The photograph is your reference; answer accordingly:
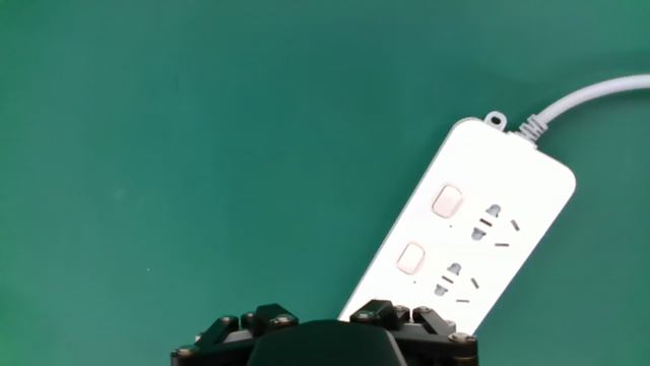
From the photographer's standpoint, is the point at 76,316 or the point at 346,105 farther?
the point at 76,316

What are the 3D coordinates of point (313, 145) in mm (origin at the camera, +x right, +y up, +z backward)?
(-11, 30, -312)

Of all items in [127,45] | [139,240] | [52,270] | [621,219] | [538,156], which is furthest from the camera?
[52,270]

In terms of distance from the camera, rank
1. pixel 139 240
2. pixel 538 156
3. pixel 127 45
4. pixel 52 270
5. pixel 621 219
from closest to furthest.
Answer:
pixel 538 156, pixel 621 219, pixel 127 45, pixel 139 240, pixel 52 270

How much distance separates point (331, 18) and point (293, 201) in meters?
0.124

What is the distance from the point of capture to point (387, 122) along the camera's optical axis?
11.71 inches

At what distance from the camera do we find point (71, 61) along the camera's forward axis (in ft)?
1.134

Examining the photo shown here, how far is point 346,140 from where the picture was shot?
306mm

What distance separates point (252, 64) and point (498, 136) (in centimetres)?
16.6

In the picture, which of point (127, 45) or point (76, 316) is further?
point (76, 316)

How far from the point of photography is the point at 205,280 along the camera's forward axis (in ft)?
1.156

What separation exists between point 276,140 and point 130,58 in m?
0.124

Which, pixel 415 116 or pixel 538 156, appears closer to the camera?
pixel 538 156

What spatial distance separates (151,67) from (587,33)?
0.283 meters

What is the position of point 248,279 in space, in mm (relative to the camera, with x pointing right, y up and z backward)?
(-60, -67, -343)

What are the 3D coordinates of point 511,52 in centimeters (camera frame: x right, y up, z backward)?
(10.8, 8.1, -27.3)

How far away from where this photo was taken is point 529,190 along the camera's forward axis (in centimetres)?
25.8

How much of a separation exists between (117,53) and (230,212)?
5.58 inches

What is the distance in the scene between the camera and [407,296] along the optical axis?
28.7 cm

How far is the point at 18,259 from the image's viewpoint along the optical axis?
1.291 feet

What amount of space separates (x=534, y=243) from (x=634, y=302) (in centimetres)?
8.2

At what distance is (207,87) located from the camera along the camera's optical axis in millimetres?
323

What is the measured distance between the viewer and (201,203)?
0.341 metres
